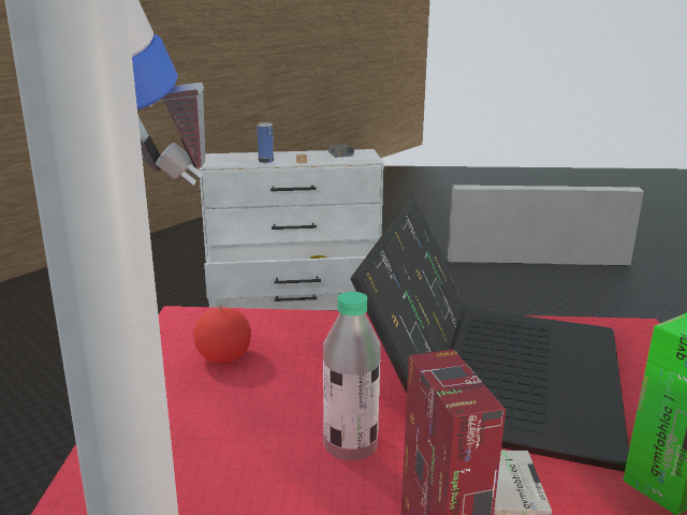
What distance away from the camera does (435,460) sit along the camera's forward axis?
0.54 m

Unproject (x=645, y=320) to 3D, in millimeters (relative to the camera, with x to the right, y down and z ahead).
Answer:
(453, 94, 1033)

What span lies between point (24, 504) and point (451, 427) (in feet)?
5.42

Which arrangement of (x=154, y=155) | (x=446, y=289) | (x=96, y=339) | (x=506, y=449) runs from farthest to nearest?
(x=446, y=289) > (x=506, y=449) > (x=154, y=155) > (x=96, y=339)

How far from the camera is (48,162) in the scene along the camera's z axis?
277 millimetres

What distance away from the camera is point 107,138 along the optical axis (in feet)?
0.91

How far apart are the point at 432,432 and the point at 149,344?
0.956 ft

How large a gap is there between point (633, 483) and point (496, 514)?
0.16 meters

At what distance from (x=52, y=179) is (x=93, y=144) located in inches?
0.95

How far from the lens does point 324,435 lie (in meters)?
0.73

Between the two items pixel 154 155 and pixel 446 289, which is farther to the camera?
pixel 446 289

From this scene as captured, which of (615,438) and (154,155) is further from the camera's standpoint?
(615,438)

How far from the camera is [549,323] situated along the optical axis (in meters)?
0.99

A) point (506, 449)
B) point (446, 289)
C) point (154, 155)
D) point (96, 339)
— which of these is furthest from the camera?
point (446, 289)

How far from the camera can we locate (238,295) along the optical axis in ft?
7.52

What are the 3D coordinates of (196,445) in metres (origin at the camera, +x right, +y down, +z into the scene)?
(-0.162, 0.208, 0.740)

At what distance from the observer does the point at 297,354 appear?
0.93 metres

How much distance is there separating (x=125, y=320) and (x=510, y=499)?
45.9 cm

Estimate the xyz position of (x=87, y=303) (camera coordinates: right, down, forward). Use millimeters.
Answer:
(-115, 20, 298)

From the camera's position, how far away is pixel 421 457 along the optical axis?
1.874 ft

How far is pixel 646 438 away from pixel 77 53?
0.62 metres

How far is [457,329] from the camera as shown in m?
0.96
